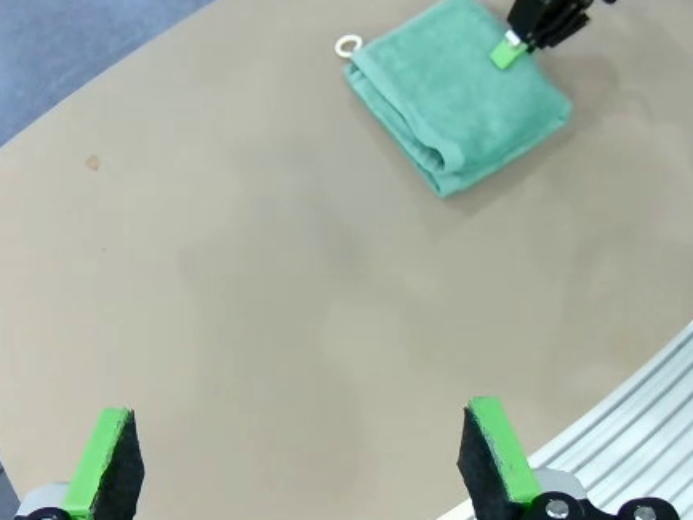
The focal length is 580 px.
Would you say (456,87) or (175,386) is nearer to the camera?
(175,386)

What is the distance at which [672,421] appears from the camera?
621 mm

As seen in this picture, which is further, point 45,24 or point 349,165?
point 45,24

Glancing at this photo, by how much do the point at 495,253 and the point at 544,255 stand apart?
50mm

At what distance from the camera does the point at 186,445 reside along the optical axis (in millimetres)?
516

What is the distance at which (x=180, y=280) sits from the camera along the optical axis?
0.555m

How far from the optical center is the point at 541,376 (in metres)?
0.513

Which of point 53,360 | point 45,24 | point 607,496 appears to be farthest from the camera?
point 45,24

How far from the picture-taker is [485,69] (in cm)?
57.3

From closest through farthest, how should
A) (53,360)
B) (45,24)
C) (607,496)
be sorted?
(53,360) → (607,496) → (45,24)

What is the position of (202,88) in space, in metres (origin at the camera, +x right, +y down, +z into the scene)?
(-0.156, -0.189, 0.606)

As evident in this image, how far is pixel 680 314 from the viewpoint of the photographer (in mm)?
517

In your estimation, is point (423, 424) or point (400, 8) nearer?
point (423, 424)

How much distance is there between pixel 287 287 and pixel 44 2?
1829 mm

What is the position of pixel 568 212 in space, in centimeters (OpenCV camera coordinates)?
(22.2, -4.7, 54.9)

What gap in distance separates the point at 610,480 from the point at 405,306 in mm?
350

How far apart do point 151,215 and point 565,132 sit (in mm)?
439

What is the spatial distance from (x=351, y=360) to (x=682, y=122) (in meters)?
0.448

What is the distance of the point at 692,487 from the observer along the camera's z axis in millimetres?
599

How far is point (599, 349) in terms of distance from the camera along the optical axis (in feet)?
1.691

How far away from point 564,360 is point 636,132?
0.259m

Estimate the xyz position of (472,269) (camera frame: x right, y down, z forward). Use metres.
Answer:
(0.120, 0.009, 0.541)

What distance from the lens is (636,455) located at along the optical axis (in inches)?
24.21
